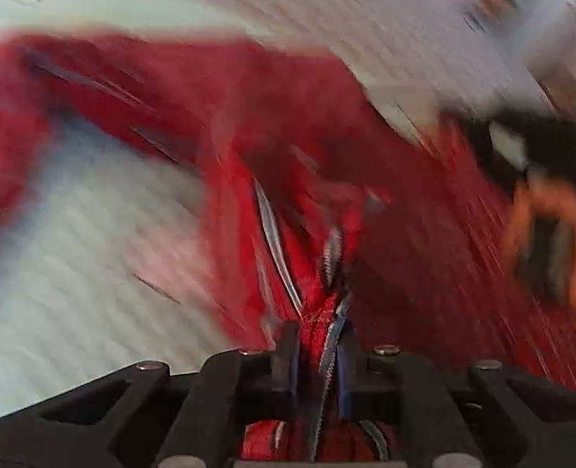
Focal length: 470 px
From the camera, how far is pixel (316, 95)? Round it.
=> The depth is 49 cm.
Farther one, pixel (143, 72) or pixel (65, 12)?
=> Pixel (65, 12) is more distant.
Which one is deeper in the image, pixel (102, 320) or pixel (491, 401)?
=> Pixel (102, 320) is deeper.
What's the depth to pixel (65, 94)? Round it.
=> Approximately 30 cm.
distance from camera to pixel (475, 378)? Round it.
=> It's about 9 cm away.
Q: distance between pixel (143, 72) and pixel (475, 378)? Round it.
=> Looks like 34 cm.
